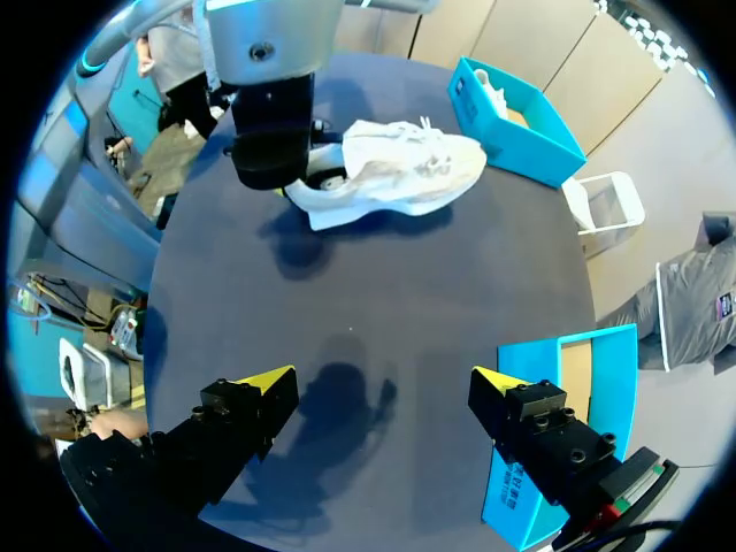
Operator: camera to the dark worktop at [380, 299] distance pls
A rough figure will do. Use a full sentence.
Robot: Relative to the camera, the dark worktop at [380, 299] sits at a depth of 36 centimetres.
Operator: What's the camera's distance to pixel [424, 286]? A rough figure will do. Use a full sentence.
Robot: The camera sees pixel [424, 286] at a depth of 38 centimetres.
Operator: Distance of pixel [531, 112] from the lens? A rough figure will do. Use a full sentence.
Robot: The camera sees pixel [531, 112] at a depth of 55 centimetres.
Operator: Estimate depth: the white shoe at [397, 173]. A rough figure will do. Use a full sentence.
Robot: From where the picture was taken, the white shoe at [397, 173] is about 28 centimetres away.
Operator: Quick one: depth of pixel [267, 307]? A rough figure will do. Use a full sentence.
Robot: The depth at pixel [267, 307] is 33 centimetres.
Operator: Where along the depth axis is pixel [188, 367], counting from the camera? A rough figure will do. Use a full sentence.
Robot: In camera coordinates, pixel [188, 367] has a depth of 28 centimetres.
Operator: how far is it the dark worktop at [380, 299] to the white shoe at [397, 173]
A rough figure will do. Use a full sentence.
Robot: The vector from the dark worktop at [380, 299] to the white shoe at [397, 173] has a length of 18 centimetres.
